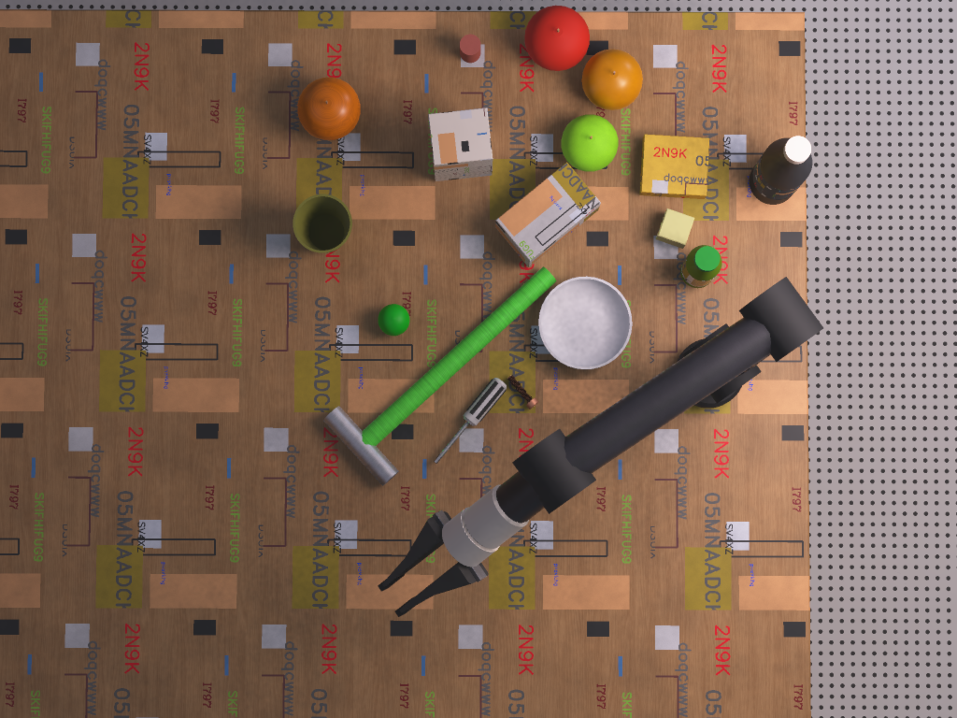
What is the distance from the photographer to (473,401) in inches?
113.77

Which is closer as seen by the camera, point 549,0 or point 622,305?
point 622,305

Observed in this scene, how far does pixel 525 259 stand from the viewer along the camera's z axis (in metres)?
2.881

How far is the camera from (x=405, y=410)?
9.436 feet

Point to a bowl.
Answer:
(585, 323)

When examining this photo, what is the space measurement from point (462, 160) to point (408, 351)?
26.0 centimetres

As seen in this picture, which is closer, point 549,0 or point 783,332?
point 783,332

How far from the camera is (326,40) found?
2.941 metres

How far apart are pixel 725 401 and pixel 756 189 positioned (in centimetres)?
26.7

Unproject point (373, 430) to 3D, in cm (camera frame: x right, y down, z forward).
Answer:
(-13.0, 8.8, 287.3)

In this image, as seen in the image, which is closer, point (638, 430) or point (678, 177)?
point (638, 430)

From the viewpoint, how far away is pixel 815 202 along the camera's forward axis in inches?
140.78

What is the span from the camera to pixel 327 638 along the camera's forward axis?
2876 millimetres

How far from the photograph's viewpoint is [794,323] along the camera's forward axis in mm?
2531

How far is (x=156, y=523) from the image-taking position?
2888 mm

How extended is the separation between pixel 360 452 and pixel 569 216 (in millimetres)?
388

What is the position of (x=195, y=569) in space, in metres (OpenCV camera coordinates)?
(-0.350, 0.261, 2.883)

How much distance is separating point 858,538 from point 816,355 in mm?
284

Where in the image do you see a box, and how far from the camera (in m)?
(674, 166), 2.899 m
